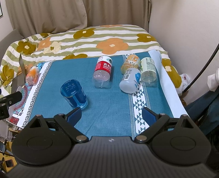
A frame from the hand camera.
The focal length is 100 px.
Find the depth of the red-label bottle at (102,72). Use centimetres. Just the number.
35.0
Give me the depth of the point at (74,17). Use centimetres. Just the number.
113.2
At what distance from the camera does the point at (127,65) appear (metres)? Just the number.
0.367
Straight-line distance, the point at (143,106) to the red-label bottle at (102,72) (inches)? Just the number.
7.0
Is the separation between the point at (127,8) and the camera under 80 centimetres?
No
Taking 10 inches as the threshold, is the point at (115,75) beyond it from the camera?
Yes
